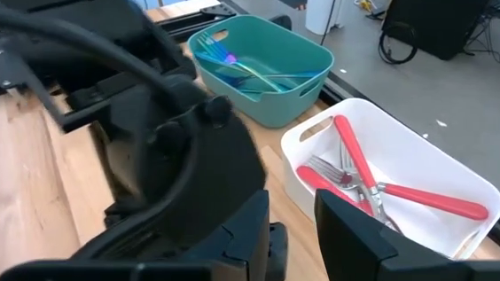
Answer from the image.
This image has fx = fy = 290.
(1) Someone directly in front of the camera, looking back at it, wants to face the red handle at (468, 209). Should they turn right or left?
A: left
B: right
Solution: A
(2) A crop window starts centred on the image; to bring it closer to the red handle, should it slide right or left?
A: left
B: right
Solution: B
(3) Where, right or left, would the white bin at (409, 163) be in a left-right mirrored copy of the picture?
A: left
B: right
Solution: A
